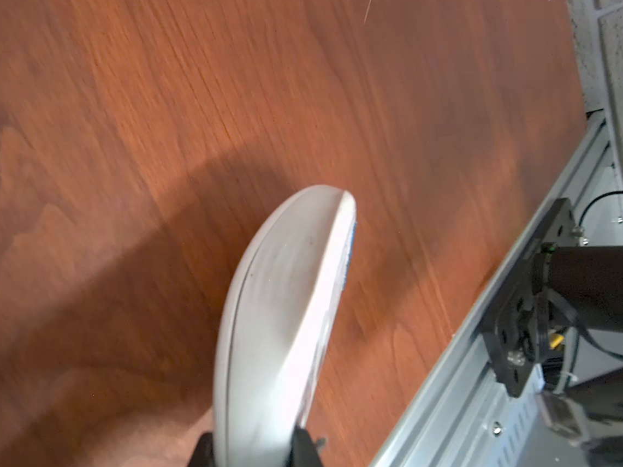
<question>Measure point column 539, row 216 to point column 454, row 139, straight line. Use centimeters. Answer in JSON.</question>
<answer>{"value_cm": 16}</answer>
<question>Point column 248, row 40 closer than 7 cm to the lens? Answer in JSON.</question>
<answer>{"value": false}</answer>
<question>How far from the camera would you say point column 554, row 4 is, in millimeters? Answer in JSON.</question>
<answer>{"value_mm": 420}</answer>
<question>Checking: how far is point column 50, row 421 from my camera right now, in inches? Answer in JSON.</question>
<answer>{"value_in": 4}</answer>
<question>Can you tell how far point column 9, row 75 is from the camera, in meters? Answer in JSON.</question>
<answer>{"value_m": 0.09}</answer>
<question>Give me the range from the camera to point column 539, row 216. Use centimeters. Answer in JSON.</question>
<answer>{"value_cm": 38}</answer>
